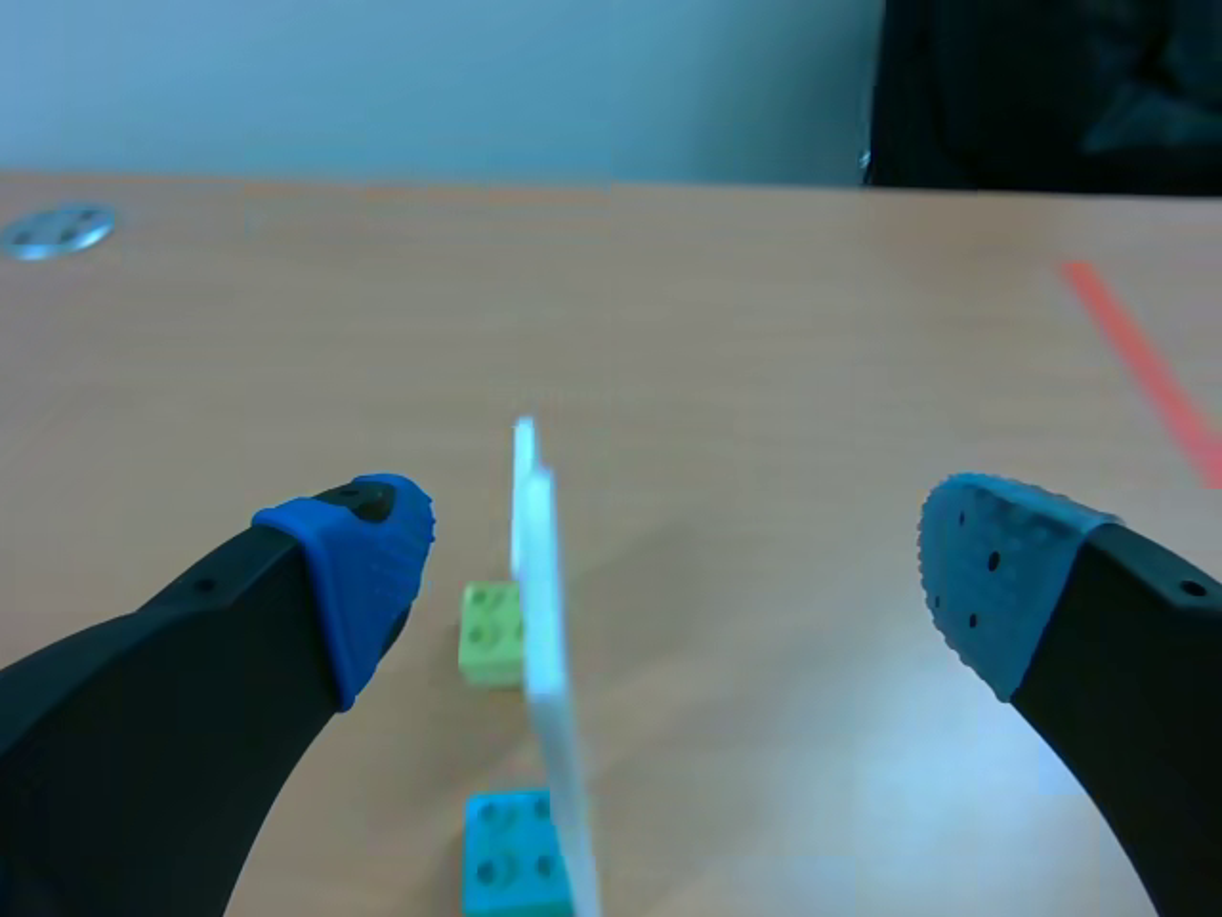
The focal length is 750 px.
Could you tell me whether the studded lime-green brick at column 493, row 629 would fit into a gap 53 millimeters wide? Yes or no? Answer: Yes.
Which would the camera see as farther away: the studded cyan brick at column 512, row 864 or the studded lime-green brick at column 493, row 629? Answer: The studded lime-green brick.
